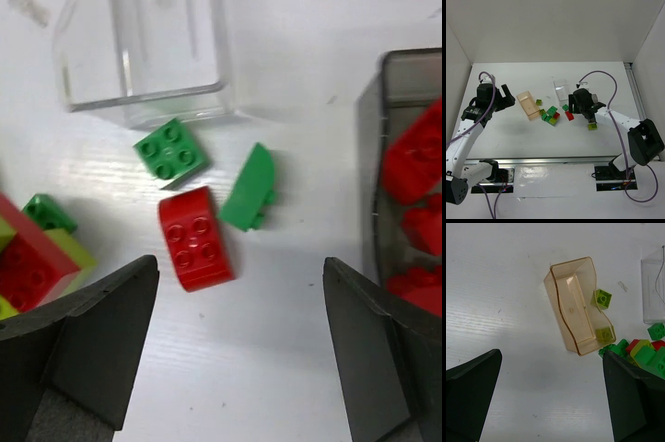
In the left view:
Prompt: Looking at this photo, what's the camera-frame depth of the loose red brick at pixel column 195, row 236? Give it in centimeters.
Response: 21.7 cm

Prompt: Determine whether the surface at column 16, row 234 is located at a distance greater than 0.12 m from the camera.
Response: Yes

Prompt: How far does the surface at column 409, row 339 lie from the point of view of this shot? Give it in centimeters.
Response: 6.6 cm

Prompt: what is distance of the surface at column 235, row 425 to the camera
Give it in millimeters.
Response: 241 mm

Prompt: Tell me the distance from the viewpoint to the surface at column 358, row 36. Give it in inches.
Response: 8.4 in

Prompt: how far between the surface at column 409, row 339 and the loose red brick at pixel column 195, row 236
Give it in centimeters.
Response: 16.0 cm

